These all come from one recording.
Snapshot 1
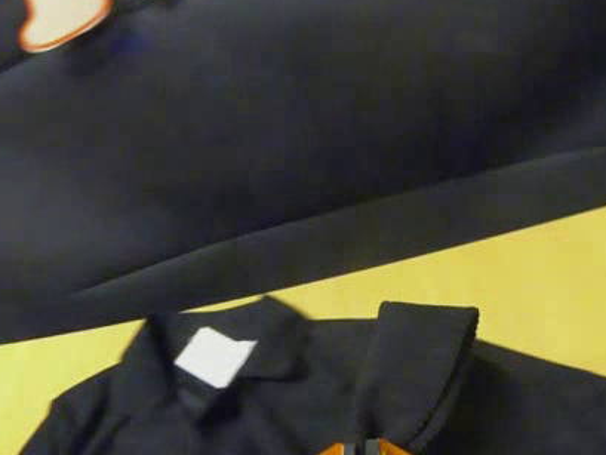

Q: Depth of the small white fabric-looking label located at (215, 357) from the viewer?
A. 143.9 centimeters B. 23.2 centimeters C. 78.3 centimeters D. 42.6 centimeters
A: D.
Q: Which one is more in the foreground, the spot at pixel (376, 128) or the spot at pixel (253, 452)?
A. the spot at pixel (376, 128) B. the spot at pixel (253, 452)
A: B.
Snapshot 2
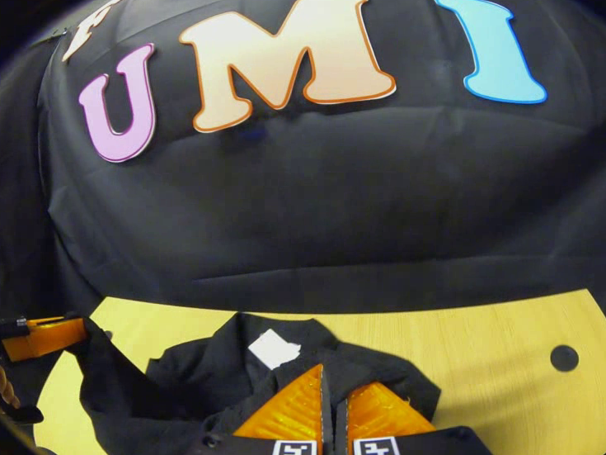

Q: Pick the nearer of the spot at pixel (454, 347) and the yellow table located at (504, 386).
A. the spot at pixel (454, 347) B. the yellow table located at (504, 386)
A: B.
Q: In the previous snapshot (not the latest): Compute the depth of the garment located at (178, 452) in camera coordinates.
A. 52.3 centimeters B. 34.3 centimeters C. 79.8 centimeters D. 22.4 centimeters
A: B.
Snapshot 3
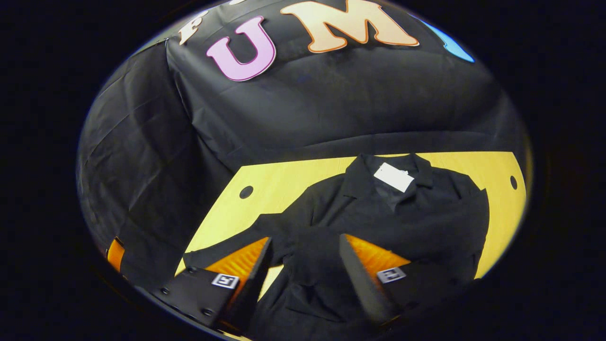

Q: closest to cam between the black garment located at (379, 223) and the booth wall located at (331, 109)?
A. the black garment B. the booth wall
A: A.
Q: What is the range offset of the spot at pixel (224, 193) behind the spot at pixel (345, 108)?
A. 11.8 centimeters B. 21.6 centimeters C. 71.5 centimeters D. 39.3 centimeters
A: A.
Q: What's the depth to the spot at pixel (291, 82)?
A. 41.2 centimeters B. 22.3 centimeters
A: A.
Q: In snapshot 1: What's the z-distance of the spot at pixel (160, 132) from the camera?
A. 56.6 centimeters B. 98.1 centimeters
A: A.
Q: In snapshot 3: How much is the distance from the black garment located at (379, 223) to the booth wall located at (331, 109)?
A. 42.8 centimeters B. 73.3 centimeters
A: A.
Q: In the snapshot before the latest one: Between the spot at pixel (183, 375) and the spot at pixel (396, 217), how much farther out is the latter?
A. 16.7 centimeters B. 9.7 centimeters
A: A.
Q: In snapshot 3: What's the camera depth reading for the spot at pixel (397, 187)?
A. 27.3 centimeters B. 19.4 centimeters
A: A.
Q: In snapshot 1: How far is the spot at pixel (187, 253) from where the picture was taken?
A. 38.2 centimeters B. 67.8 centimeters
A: B.
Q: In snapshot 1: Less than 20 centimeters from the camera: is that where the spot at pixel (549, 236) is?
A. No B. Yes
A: A.
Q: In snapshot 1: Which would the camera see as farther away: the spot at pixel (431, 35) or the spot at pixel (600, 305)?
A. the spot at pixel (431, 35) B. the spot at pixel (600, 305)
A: A.
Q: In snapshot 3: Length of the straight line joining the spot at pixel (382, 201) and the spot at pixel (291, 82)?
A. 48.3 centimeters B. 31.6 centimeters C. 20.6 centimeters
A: A.
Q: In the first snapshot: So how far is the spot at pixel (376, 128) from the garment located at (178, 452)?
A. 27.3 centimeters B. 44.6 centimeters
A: B.
